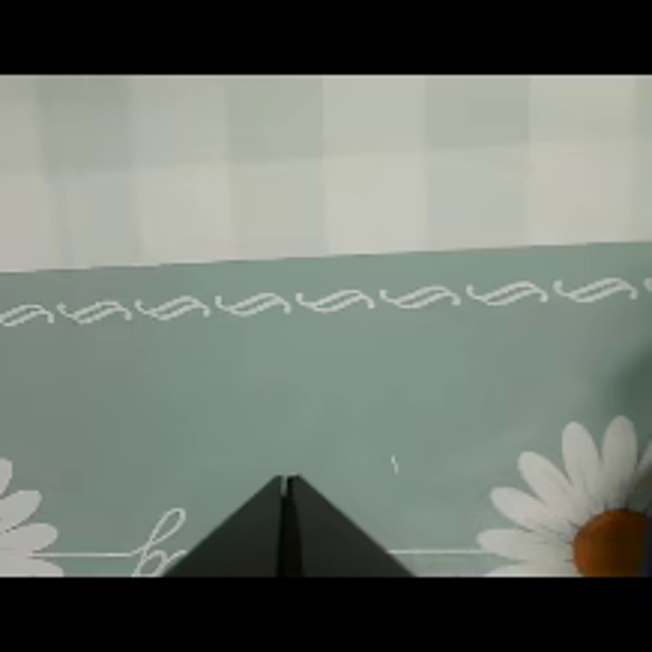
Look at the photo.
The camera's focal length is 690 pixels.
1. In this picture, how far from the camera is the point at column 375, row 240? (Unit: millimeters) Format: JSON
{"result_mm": 301}
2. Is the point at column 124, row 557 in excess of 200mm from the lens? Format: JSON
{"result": true}
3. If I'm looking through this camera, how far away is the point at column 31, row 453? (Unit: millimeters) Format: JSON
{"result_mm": 320}
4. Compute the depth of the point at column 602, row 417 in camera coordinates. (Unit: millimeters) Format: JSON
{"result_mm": 310}
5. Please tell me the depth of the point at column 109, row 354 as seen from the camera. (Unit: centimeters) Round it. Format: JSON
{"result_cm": 31}
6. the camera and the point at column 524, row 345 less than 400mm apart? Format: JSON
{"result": true}
